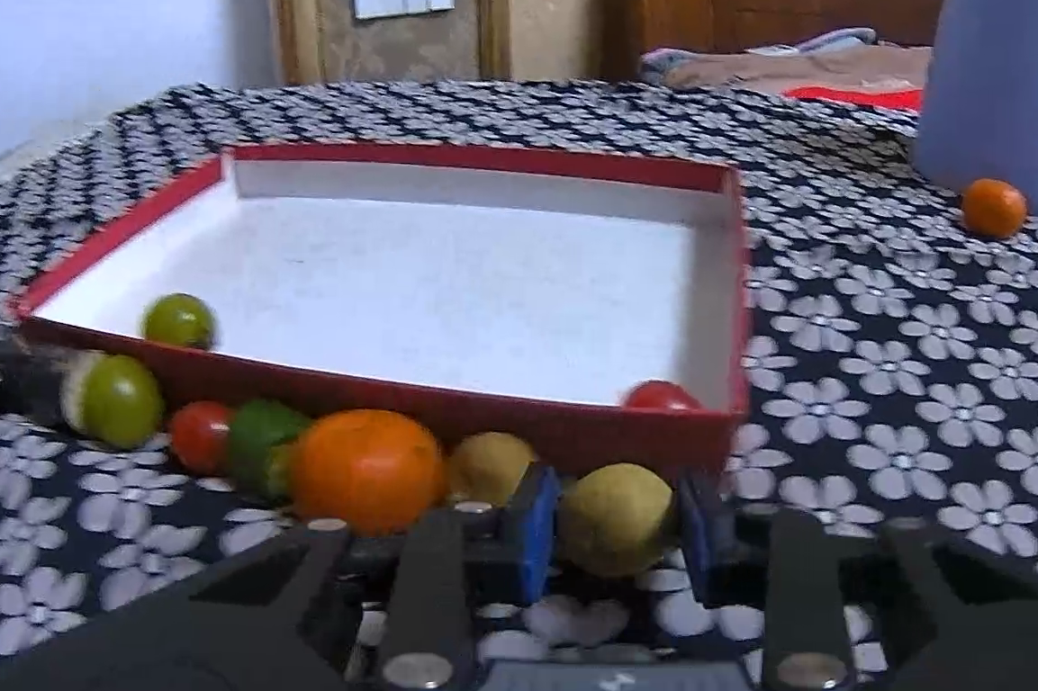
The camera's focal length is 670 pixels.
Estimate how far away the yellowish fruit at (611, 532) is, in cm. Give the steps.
True size ≈ 2.4 cm
Opposite edges: (607, 577), (619, 463)
Apparent size = sqrt((619 - 607)^2 + (577 - 463)^2) = 115 px
Depth = focal length * true size / apparent size = 670 * 2.4 / 115 = 14.0 cm
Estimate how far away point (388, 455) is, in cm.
17.4
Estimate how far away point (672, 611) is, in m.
0.157
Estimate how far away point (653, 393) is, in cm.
20.8
